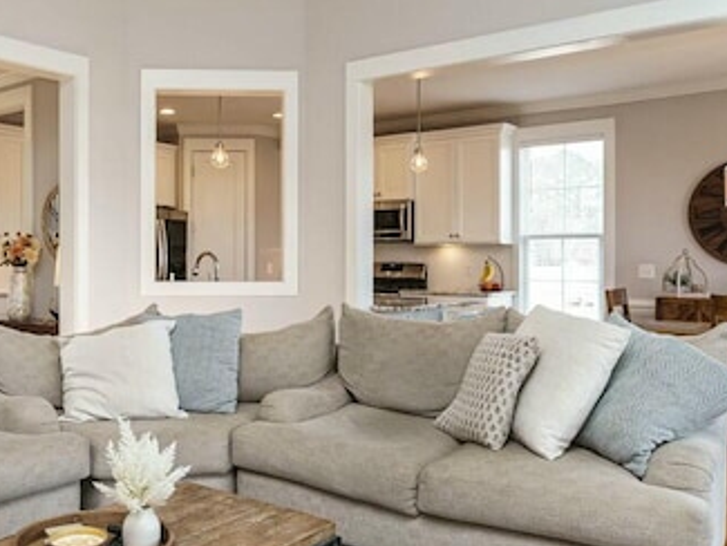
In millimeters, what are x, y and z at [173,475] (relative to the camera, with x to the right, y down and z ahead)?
(-484, 516, 1913)

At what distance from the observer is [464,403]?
313 centimetres

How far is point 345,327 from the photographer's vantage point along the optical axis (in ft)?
12.6

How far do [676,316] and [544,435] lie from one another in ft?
12.4

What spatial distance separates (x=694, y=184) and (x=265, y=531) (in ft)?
19.7

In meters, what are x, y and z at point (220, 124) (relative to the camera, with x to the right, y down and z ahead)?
(-1.47, -1.52, 7.79)

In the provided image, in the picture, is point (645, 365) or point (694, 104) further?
point (694, 104)

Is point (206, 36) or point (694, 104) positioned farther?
point (694, 104)

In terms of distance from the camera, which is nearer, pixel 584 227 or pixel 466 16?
pixel 466 16

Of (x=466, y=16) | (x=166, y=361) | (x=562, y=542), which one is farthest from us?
(x=466, y=16)

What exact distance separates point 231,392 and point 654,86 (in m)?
5.17

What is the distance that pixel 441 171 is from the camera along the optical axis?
25.8 ft

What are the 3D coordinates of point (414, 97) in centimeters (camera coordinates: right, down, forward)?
(45, -163, 741)

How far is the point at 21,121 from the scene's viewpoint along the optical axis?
6.38 m

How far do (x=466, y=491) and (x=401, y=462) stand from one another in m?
0.26

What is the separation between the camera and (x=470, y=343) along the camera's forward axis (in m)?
3.49

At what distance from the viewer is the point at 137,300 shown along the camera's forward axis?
14.9 ft

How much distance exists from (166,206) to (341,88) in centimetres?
377

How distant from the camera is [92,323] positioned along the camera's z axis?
14.2 feet

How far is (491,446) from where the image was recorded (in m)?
2.95

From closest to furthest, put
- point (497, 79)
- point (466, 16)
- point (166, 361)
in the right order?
point (166, 361) < point (466, 16) < point (497, 79)

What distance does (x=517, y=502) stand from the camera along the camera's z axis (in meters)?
2.61

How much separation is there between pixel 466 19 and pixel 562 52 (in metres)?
0.54
